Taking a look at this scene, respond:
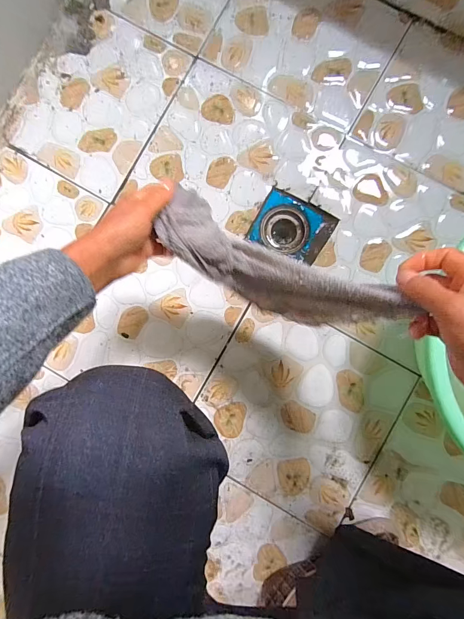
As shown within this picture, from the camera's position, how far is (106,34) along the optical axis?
0.606 metres

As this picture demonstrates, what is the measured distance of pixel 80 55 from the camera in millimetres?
604

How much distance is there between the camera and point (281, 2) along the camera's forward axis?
1.942ft

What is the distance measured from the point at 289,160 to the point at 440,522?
651 mm

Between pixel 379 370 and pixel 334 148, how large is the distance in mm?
392

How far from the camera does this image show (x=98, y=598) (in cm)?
19.3

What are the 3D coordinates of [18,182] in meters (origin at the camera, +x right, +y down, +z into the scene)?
(-0.383, -0.226, 0.598)

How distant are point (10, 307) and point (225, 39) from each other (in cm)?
60.6

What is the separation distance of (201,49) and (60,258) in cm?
53.1

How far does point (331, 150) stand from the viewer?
592mm

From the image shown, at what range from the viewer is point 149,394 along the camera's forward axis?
8.30 inches

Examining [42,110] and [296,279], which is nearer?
[296,279]

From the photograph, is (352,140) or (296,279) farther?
(352,140)

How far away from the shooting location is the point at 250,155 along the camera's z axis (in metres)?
0.592

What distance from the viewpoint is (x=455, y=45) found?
0.585 metres

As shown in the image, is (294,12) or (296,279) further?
(294,12)

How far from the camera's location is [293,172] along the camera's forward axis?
0.589 metres

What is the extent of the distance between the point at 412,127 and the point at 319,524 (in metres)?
0.688

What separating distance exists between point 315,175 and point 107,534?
0.580 meters

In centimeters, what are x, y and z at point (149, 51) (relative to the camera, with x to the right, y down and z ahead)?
(-15.0, -46.5, 60.4)

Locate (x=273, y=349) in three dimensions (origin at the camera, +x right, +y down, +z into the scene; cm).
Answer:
(7.1, 6.9, 57.0)
